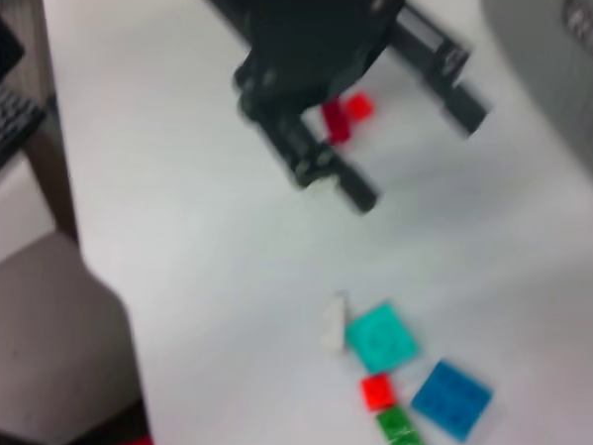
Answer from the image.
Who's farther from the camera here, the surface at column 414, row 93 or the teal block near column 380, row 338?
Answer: the surface at column 414, row 93
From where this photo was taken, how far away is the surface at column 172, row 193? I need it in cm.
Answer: 43.4 centimeters
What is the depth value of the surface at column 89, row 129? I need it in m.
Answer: 0.485 meters
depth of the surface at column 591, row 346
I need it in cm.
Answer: 31.8 centimeters
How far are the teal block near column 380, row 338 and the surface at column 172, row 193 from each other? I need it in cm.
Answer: 18.8 centimeters
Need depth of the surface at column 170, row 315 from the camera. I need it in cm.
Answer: 38.5 centimeters
